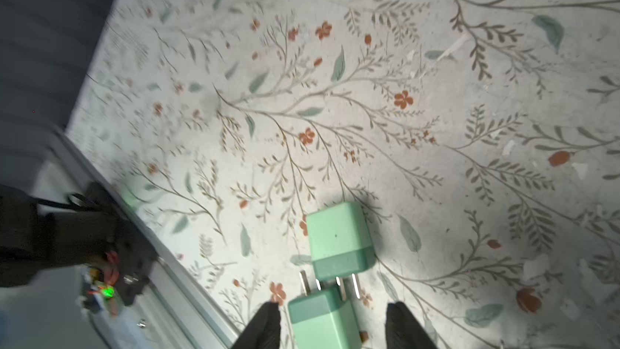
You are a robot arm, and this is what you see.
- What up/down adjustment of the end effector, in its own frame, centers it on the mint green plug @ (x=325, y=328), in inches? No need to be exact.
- 3 in down
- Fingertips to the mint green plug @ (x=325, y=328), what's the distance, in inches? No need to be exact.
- approx 4 in
